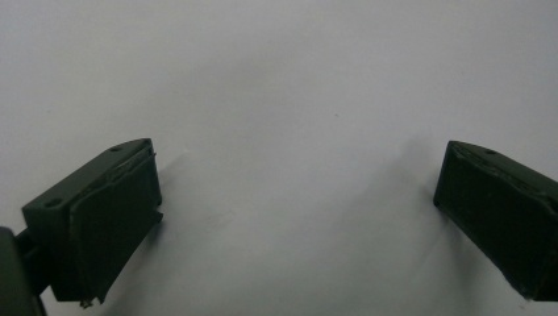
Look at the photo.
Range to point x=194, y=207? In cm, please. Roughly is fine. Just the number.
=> 10
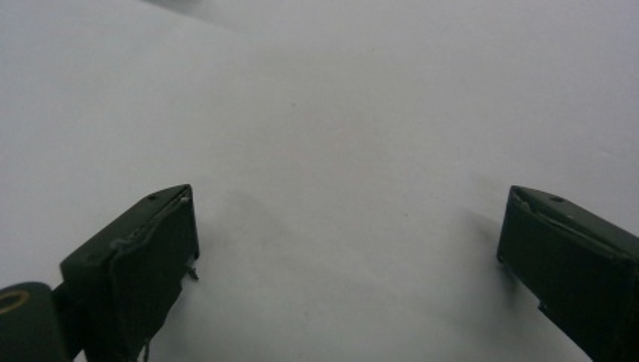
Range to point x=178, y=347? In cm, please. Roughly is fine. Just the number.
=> 9
